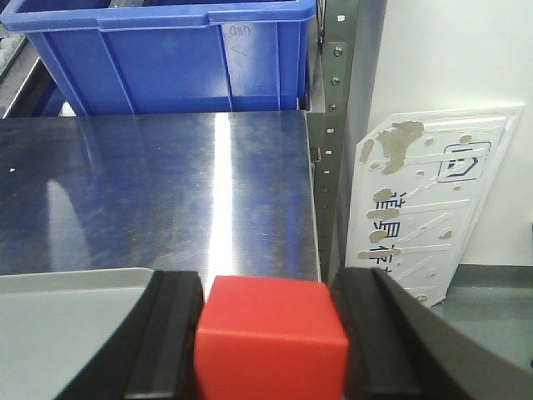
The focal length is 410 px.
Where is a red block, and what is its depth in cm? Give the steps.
Position in the image: (271, 342)
Edge pixels: (196, 337), (346, 337)
Size in pixels = 346 − 196 = 150 px
True size ≈ 3.2 cm
Depth = focal length × true size / size in pixels = 410 × 3.2 / 150 = 8.7 cm
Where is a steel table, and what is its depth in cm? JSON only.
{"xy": [166, 191], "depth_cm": 45.6}
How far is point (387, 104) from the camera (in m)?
0.81
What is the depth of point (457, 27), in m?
0.71
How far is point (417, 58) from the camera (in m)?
0.75
